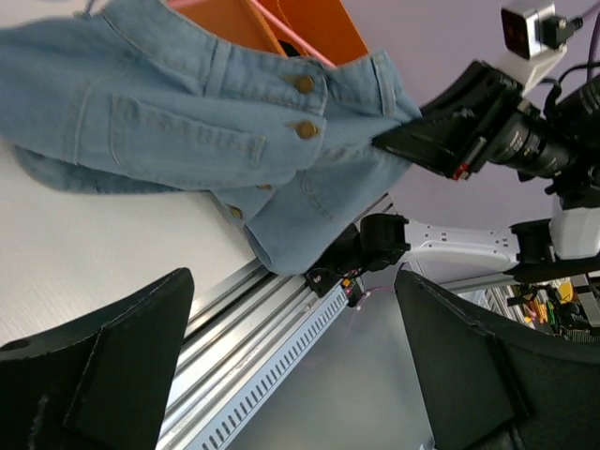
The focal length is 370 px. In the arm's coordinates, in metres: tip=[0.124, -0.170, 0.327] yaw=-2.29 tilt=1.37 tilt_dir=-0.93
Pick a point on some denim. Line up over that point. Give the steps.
Denim: pixel (127, 100)
Where the gripper would land: (68, 339)
Gap right in the image ≈ -0.040 m (measured in the arm's xy plane; from this camera angle, the point appears right of the landing spot)
Gap up in the image ≈ 0.173 m
Image right, in the arm's axes = (cos(yaw), sin(yaw)) = (cos(-2.29), sin(-2.29)) = (-0.659, -0.752)
Image up, in the arm's axes = (-sin(yaw), cos(yaw)) = (0.752, -0.659)
Move = gap right × image right + gap up × image up = -0.040 × (-0.659, -0.752) + 0.173 × (0.752, -0.659) = (0.156, -0.084) m
Goal = tip + move = (0.124, -0.170) + (0.156, -0.084) = (0.280, -0.254) m
Length of the move = √(0.156² + (-0.084)²) = 0.177 m
Lined up already (within 0.02 m)? 0.177 ≥ 0.02, so no
